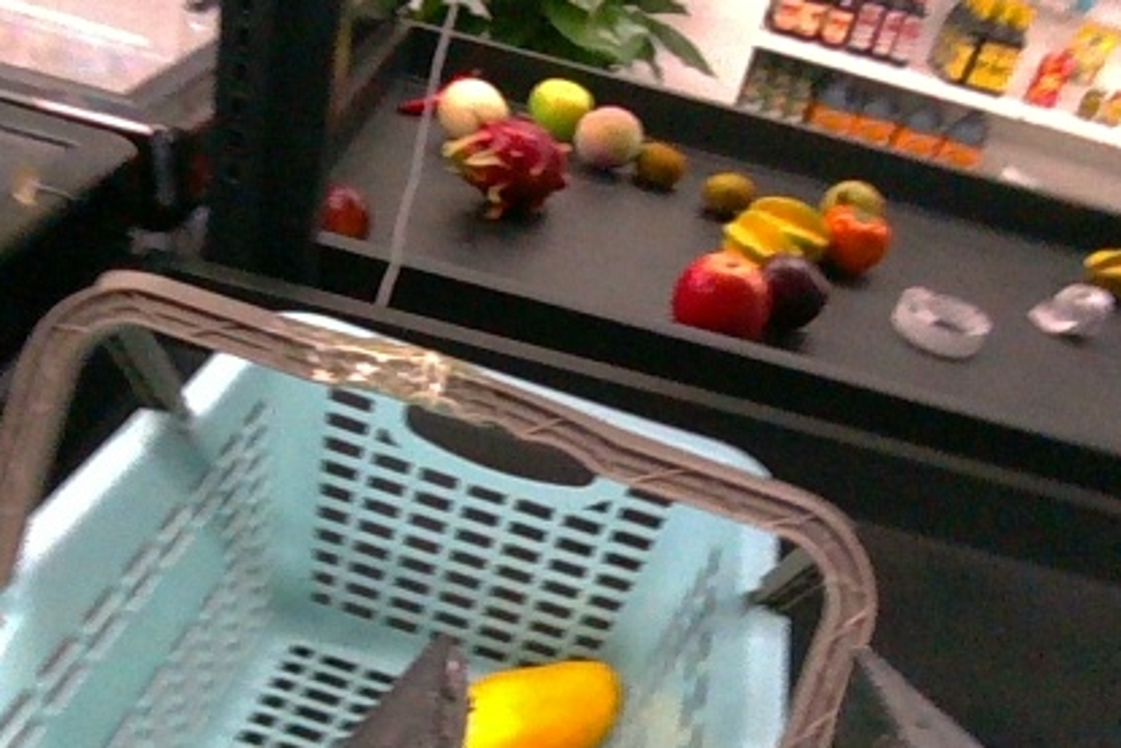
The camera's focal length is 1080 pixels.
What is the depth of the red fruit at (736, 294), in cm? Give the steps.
Physical span ≈ 9.4 cm
Edges: (678, 282), (770, 302)
Span in pixels = √((770 - 678)² + (302 - 282)²) = 94 px
Depth = focal length · physical span / span in pixels = 1080 · 9.4 / 94 = 108.0 cm
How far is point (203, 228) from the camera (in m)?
0.865
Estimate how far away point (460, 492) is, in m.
0.596
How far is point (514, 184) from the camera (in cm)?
119.1
